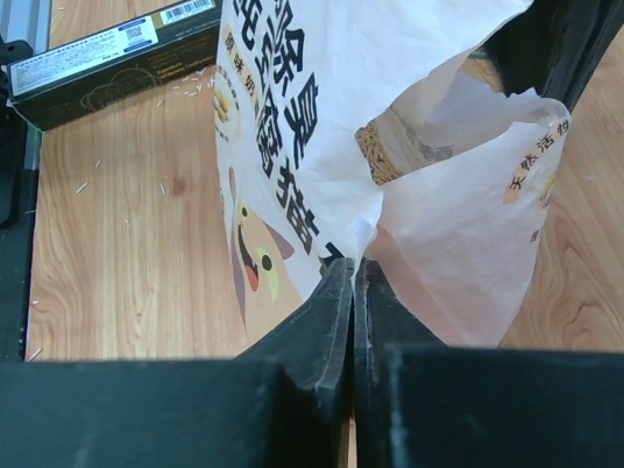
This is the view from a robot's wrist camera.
Is the separation between the point at (77, 213) and the camera under 600 mm? True or false?
True.
Tell me how far into the scene the point at (394, 139) sits, measured from the camera. A rough figure will do.
144 mm or so.
Okay, how far behind the point at (395, 206) does the point at (552, 57) sit? A rough figure will do.
Estimated 32 mm.
Which lies at a shorter distance from the camera: the point at (366, 331) or the point at (177, 316)?
The point at (366, 331) is closer to the camera.
How far is the point at (543, 160) from where the picture was taken? A rough figure will do.
Maybe 135 mm.
I'm wondering how far the point at (366, 331) is from the point at (177, 316). A rough figure will do.
Close to 278 mm.
Based on this photo, what's the distance between the point at (77, 213) and the point at (394, 139)? A rough figure will do.
Looks like 327 mm.
